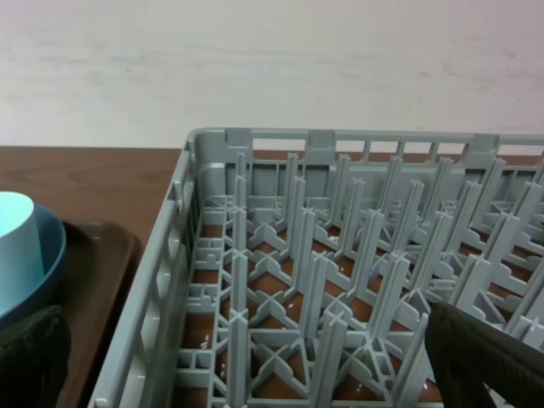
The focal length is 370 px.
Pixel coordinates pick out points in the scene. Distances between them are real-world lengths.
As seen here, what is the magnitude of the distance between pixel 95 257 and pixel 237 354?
0.222 meters

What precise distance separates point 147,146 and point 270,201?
0.901ft

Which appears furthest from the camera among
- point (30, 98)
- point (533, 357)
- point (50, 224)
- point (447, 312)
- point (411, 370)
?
point (30, 98)

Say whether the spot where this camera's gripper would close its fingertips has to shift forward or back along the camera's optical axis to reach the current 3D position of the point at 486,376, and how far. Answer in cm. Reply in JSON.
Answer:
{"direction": "back", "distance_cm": 1.8}

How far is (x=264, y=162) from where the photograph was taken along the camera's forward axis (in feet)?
1.423

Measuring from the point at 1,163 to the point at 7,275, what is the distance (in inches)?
14.18

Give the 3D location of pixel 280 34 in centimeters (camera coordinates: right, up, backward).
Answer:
(1.1, 24.5, -53.1)

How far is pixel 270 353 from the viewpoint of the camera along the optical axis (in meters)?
0.254

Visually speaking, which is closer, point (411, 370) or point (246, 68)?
point (411, 370)

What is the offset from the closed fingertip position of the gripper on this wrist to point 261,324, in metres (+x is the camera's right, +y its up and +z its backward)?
(0.000, -0.060, -0.194)

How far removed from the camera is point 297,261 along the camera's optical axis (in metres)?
0.318

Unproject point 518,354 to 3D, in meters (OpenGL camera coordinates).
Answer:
(0.046, -0.028, -0.073)

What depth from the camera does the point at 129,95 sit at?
0.556 metres

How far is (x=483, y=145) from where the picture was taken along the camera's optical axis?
1.451 ft

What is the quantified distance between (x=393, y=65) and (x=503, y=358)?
56.3 centimetres

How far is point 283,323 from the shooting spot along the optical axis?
0.289 m

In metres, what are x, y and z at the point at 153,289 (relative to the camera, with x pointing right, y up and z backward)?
(-0.069, -0.050, -0.208)

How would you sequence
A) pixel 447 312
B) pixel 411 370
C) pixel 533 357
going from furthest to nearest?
pixel 411 370 > pixel 447 312 > pixel 533 357

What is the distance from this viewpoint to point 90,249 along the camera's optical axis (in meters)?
0.363

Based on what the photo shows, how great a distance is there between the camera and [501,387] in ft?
0.239

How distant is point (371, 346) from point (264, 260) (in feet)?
0.383

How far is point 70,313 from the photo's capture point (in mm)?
293

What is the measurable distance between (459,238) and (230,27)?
1.320 feet

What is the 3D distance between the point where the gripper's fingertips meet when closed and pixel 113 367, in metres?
0.092

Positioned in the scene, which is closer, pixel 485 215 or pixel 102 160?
pixel 485 215

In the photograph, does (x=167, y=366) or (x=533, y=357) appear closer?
(x=533, y=357)

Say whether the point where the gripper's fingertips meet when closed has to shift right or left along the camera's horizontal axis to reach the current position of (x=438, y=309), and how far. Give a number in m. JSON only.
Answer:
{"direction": "right", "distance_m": 0.050}
